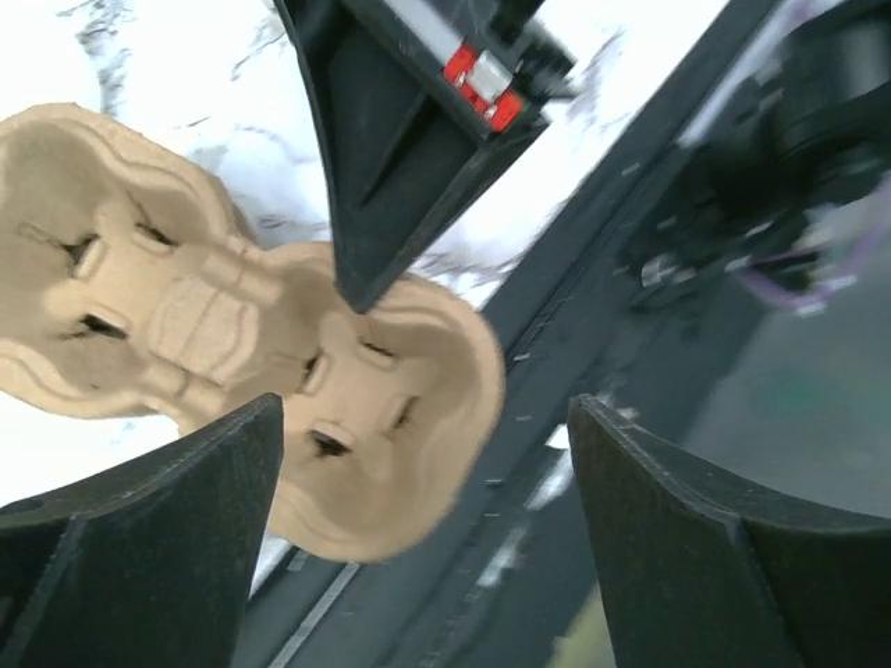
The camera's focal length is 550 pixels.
1. What lateral offset do the fingertips have to make up to be aligned with the brown pulp cup carrier (centimeters)? No need to be exact.
left by 15 cm
2. Please estimate how far the brown pulp cup carrier lies ahead of the gripper tips along its pointing axis. Report lengths in centimeters. No need to be exact.
approx. 8 cm
